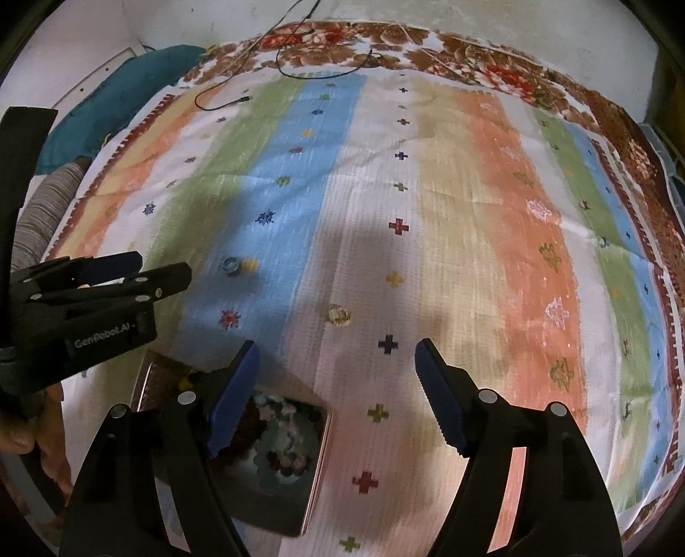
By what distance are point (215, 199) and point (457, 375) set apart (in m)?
0.31

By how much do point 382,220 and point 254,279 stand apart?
138mm

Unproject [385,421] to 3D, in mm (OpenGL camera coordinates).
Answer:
(33, -107, -178)

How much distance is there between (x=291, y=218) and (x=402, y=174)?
0.452ft

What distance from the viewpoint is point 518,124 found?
0.36 meters

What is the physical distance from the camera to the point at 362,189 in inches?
10.87

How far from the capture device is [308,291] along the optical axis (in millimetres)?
230

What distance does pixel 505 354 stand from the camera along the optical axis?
0.19 meters

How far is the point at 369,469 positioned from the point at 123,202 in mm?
485

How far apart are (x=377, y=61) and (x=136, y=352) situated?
725 millimetres

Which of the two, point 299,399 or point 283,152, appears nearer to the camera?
point 299,399

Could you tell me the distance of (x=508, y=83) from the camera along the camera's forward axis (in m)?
0.43

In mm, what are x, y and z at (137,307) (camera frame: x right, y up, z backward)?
(-80, -11, -80)

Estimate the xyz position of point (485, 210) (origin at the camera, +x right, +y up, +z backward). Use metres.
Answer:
(0.163, 0.080, -0.260)

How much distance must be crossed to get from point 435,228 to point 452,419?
209 millimetres

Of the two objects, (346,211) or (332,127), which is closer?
(346,211)

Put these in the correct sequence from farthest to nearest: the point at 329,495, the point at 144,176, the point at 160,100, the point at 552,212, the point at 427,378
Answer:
the point at 160,100 > the point at 144,176 > the point at 552,212 > the point at 329,495 > the point at 427,378

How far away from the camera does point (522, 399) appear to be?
174 millimetres

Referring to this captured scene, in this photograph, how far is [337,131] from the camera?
33.8cm

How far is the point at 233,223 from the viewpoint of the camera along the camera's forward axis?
0.27 meters

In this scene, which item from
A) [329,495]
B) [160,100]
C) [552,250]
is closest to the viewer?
[329,495]

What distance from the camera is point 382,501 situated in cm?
14.4

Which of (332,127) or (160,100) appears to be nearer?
(332,127)
